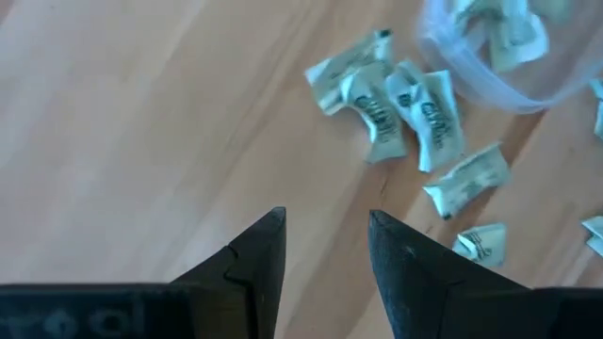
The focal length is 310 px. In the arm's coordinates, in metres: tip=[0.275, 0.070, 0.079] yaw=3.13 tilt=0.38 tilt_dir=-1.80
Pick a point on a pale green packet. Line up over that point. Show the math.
Pale green packet: pixel (363, 90)
Going straight down, the gripper lands at: (308, 205)
Error right in the image ≈ 0.032 m
Error up in the image ≈ 0.070 m
Image right, in the arm's axes = (cos(yaw), sin(yaw)) = (cos(3.13), sin(3.13)) = (-1.000, 0.012)
Image up, in the arm's axes = (-sin(yaw), cos(yaw)) = (-0.012, -1.000)
Move = error right × image right + error up × image up = 0.032 × (-1.000, 0.012) + 0.070 × (-0.012, -1.000) = (-0.033, -0.070) m
Goal = tip + move = (0.275, 0.070) + (-0.033, -0.070) = (0.242, 0.000) m
Distance to move = √((-0.033)² + (-0.070)²) = 0.077 m
Lined up before moving (within 0.02 m)? 0.077 ≥ 0.02, so no
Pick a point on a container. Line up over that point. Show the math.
Container: pixel (524, 89)
Going straight down, the gripper lands at: (308, 205)
Error right in the image ≈ 0.146 m
Error up in the image ≈ 0.077 m
Image right, in the arm's axes = (cos(yaw), sin(yaw)) = (cos(3.13), sin(3.13)) = (-1.000, 0.012)
Image up, in the arm's axes = (-sin(yaw), cos(yaw)) = (-0.012, -1.000)
Move = error right × image right + error up × image up = 0.146 × (-1.000, 0.012) + 0.077 × (-0.012, -1.000) = (-0.147, -0.075) m
Goal = tip + move = (0.275, 0.070) + (-0.147, -0.075) = (0.128, -0.005) m
Distance to move = √((-0.147)² + (-0.075)²) = 0.165 m
Lined up before moving (within 0.02 m)? 0.165 ≥ 0.02, so no
